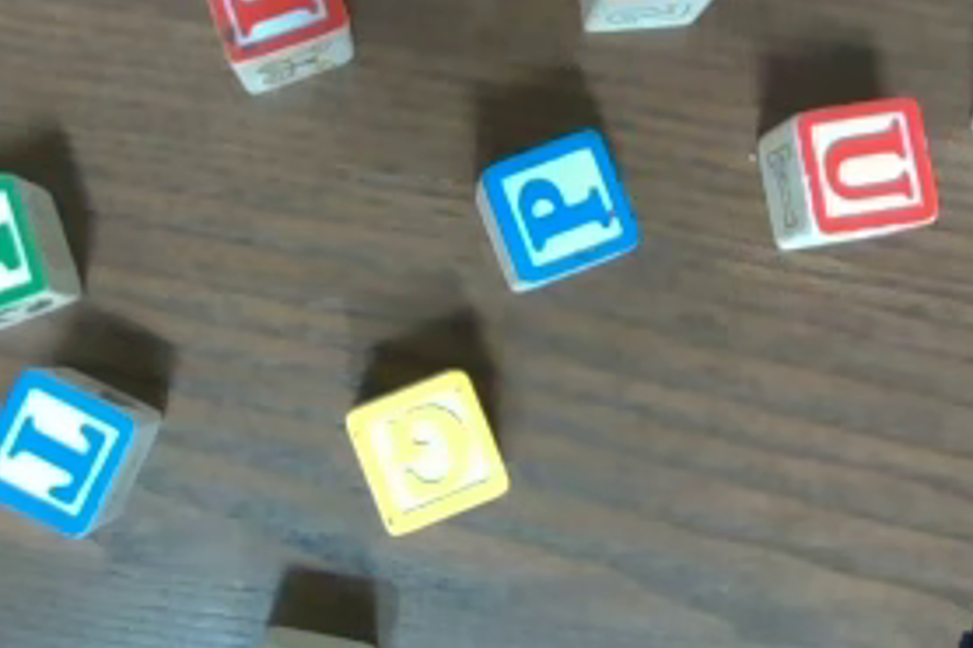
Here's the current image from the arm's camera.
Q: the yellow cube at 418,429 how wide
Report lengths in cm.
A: 3.0 centimeters.
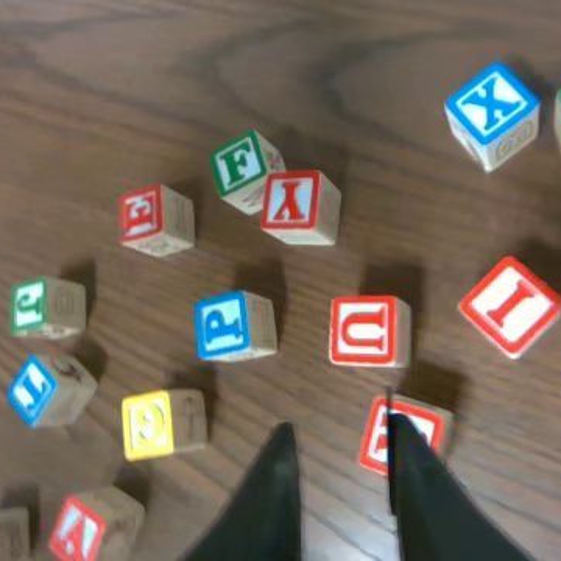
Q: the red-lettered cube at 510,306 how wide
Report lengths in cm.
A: 3.1 centimeters.
